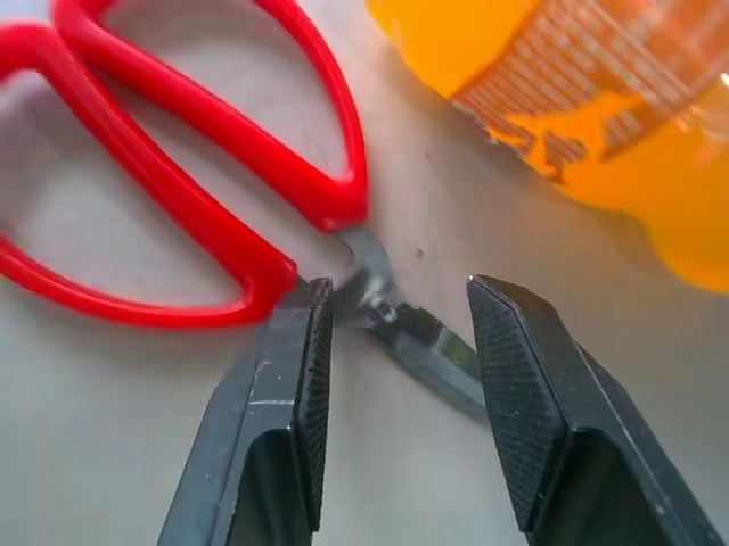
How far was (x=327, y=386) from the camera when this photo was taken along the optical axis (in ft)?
0.265

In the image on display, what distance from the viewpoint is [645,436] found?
0.057 m

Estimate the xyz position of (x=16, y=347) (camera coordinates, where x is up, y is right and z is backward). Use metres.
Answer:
(-0.015, -0.071, -0.090)

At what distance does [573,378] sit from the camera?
6.4 centimetres

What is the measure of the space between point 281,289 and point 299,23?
0.074m

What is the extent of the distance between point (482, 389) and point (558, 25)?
0.077 metres

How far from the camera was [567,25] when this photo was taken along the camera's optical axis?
7.6 cm

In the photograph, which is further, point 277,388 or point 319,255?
point 319,255

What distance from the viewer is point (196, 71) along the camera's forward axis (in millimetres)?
115

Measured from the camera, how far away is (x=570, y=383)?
63mm

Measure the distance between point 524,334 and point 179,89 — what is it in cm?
9.8

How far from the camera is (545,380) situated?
64 millimetres

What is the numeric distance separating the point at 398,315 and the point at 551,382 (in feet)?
0.166

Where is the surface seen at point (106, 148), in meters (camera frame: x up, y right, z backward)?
(0.029, -0.060, -0.104)

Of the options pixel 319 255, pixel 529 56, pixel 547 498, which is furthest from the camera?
pixel 319 255

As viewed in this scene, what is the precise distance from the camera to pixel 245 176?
111mm

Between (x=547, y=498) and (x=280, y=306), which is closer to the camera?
(x=547, y=498)

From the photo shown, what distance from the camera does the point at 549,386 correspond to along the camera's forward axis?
0.063m

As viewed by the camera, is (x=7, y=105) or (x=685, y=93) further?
(x=7, y=105)

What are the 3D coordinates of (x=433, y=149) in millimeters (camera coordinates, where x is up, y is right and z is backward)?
(34, 19, -122)

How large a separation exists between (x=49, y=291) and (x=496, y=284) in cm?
9.5

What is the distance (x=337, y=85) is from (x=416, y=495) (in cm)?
10.5

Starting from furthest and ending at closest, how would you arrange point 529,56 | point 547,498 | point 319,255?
point 319,255 > point 529,56 > point 547,498
